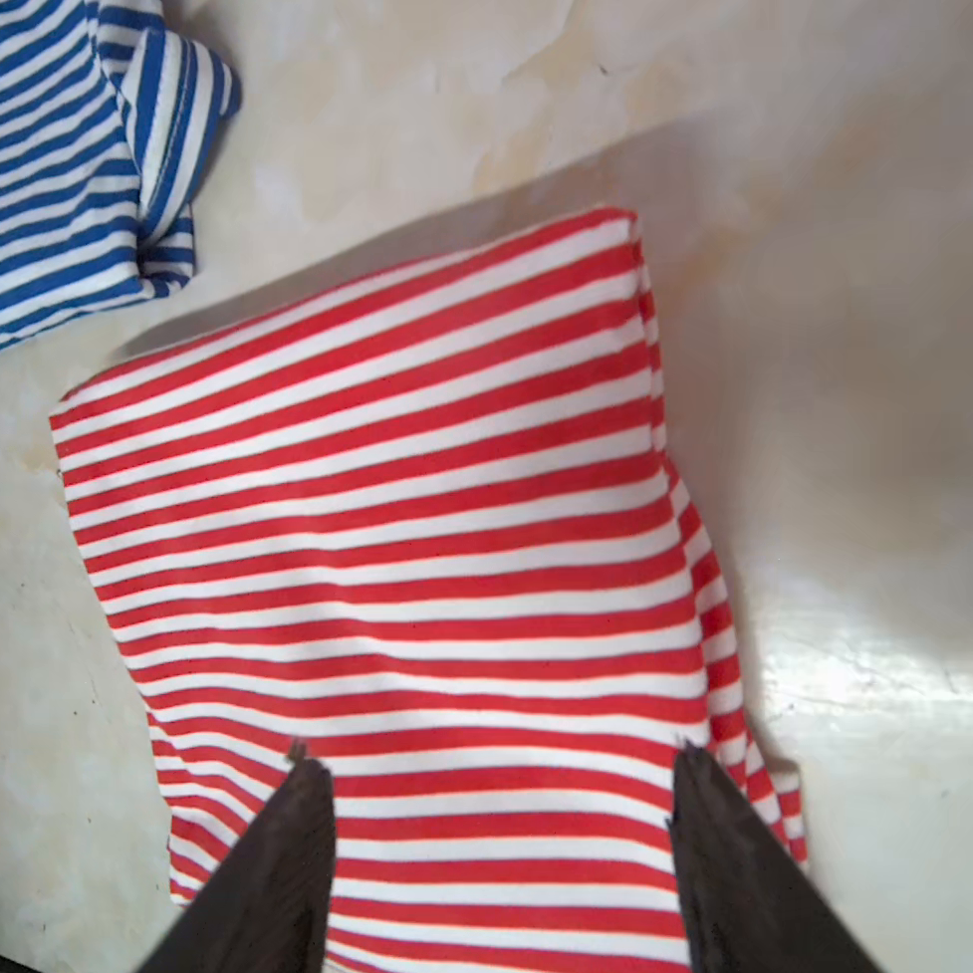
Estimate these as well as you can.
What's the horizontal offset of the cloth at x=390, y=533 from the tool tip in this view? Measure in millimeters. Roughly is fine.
26 millimeters to the left

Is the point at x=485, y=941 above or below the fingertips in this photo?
below

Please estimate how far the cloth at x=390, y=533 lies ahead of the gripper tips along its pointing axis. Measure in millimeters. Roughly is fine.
73 millimeters

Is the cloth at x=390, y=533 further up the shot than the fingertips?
yes

